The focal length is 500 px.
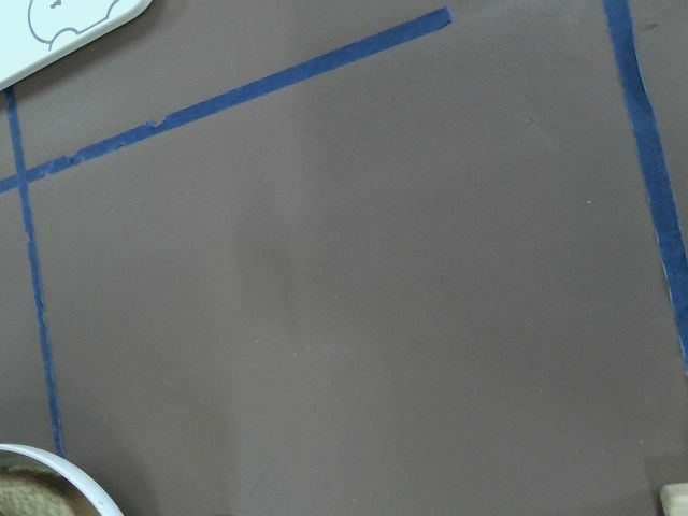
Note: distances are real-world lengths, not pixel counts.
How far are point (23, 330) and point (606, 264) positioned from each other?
393 millimetres

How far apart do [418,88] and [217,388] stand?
0.213 m

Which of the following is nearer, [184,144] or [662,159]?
[662,159]

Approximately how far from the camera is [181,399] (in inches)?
12.56

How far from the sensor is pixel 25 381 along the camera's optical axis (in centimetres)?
37.1

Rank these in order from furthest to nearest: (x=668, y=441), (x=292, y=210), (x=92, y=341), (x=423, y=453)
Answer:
(x=92, y=341) → (x=292, y=210) → (x=423, y=453) → (x=668, y=441)

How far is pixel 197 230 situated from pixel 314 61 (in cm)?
12.5

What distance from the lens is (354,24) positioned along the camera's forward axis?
0.275 meters

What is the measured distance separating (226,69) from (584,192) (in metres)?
0.217

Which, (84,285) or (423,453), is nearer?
(423,453)

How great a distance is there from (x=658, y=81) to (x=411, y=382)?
185mm

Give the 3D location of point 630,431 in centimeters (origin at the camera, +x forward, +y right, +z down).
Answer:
(22.7, 13.0, 8.0)

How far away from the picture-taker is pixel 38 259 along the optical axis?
367mm

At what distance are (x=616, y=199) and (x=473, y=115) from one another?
0.079 m

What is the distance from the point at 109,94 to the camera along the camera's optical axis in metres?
0.341

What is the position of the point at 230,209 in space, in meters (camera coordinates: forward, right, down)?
(0.305, -0.070, -0.029)

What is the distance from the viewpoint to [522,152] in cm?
24.4

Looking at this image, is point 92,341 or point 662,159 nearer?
point 662,159

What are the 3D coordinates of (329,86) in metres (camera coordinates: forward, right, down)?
(0.281, -0.009, -0.096)

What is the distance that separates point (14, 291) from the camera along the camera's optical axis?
0.376m

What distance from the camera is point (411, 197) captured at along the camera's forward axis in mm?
264

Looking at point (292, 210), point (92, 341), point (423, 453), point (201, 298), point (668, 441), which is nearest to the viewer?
point (668, 441)

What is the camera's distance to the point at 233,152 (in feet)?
0.999
